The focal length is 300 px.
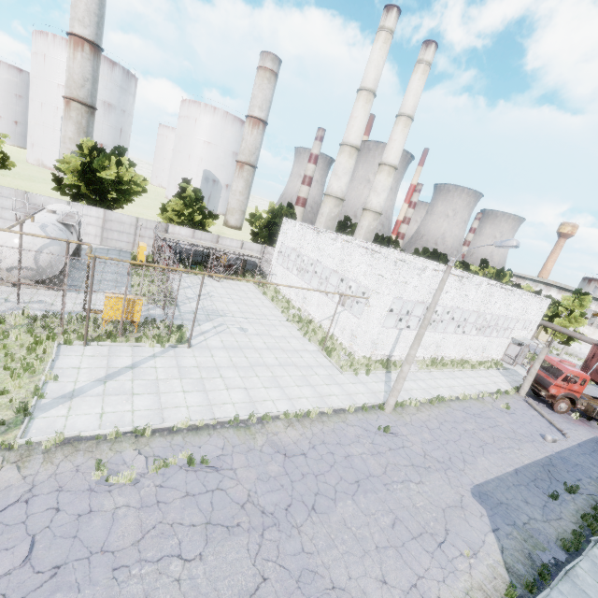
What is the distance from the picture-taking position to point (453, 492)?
40.4 ft

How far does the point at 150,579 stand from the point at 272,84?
88311 mm

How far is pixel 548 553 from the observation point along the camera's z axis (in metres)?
10.8

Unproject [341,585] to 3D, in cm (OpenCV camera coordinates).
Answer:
(113, 761, 795)

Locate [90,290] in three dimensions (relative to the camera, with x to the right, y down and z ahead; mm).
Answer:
(-9494, -404, 13594)

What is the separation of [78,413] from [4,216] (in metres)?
27.1

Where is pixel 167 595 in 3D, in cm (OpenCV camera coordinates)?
(-296, 669, 675)

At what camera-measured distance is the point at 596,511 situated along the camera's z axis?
13688 millimetres

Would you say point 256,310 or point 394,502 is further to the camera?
point 256,310

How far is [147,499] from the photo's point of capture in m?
8.58

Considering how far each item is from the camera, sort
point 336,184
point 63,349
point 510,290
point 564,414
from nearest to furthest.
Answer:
point 63,349
point 564,414
point 510,290
point 336,184

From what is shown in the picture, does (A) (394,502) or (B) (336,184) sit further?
(B) (336,184)

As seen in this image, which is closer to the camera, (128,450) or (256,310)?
(128,450)

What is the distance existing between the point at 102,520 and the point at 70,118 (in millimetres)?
77771

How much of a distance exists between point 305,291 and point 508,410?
61.4 ft

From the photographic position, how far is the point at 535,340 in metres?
52.6

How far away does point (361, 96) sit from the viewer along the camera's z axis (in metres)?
35.4

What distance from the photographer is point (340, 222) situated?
47594 mm

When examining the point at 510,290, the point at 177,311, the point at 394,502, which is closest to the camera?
the point at 394,502

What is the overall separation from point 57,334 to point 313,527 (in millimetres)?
14453

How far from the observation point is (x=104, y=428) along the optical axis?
10.4 m

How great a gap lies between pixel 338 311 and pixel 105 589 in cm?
2046

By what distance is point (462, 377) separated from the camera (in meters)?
25.1
